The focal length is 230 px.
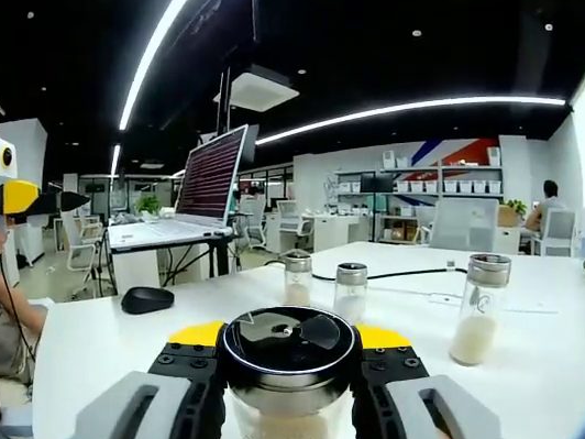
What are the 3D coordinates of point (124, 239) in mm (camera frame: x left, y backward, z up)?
(319, -358, -37)

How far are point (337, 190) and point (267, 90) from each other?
3.033 meters

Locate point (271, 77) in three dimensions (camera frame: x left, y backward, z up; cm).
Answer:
(26.6, -252.0, 178.5)

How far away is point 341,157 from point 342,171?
1.162ft

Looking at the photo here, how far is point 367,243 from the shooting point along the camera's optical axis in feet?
3.448

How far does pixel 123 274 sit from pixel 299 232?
2.712m

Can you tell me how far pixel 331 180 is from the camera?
5.338 m

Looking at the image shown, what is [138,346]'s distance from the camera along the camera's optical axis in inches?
8.47

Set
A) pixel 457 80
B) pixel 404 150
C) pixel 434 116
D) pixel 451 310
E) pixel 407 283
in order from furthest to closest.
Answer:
pixel 404 150 → pixel 434 116 → pixel 457 80 → pixel 407 283 → pixel 451 310

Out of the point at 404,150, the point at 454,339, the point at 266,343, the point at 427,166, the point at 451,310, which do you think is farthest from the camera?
the point at 404,150

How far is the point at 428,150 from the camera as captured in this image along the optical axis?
14.611 ft

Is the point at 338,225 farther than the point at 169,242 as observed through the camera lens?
Yes

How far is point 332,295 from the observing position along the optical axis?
43.3 cm

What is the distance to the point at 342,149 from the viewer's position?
5315mm

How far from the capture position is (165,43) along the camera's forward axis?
1664mm

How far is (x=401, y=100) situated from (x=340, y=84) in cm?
116.0

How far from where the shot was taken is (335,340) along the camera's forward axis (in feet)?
0.282

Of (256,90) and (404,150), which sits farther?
(404,150)

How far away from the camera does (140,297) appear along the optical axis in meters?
0.313

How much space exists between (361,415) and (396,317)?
0.319 m

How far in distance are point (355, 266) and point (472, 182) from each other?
15.817ft

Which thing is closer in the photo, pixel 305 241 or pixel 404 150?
pixel 305 241

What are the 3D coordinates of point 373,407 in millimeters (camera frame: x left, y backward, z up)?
(-23, -46, -53)
